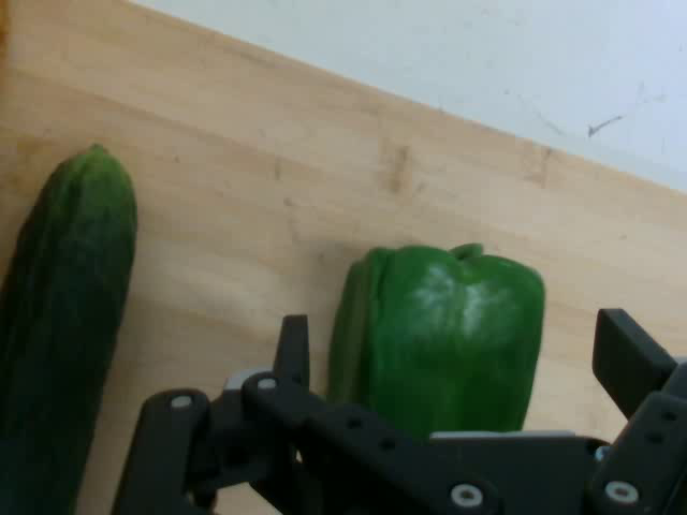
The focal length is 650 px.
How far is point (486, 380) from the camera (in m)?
0.20
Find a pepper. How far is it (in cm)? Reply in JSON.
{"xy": [440, 334], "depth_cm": 19.7}
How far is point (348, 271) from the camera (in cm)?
25.6
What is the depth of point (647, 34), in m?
0.32
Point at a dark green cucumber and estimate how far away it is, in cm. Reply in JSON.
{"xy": [59, 323], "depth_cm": 20.9}
